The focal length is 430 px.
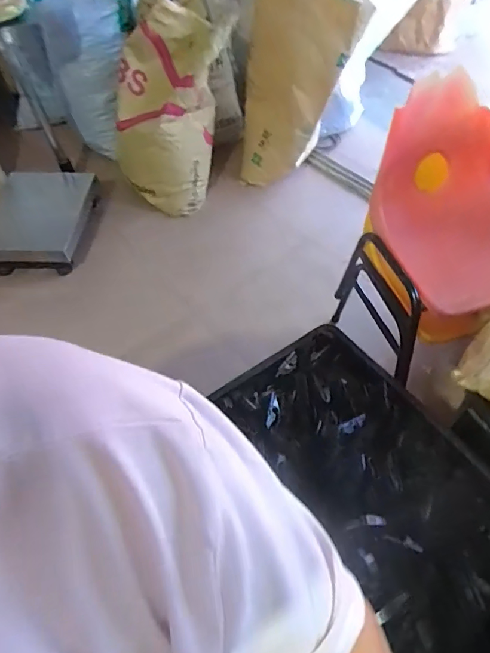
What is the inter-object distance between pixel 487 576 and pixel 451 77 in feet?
2.875

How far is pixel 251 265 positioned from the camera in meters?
1.593

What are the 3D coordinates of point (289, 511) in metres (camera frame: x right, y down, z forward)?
(0.027, 0.111, 0.252)

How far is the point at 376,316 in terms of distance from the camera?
1.082 m

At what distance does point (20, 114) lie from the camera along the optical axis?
1.937 metres

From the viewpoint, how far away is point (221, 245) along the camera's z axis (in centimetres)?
162.0

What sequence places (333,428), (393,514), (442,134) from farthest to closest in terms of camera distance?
1. (442,134)
2. (333,428)
3. (393,514)

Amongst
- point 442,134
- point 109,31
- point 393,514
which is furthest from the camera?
point 109,31

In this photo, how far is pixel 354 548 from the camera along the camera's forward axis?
62.7cm

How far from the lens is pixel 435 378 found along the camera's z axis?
113.4cm

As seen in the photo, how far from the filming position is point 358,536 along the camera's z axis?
0.634 meters

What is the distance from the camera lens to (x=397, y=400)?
766mm

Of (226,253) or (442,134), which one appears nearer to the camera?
(442,134)

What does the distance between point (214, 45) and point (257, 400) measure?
1078 mm

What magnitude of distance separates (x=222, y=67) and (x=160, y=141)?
0.405m

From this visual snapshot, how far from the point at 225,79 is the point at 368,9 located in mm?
564

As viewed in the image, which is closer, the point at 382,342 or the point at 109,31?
the point at 382,342

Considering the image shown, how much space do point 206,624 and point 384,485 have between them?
1.868ft

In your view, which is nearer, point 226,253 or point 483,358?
point 483,358

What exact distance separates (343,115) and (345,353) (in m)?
1.399

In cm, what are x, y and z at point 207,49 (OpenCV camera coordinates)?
(-10.6, -81.8, 130.3)

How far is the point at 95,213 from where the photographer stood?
168.6 centimetres

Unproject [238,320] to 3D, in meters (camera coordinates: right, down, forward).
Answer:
(-0.020, -0.022, 1.602)
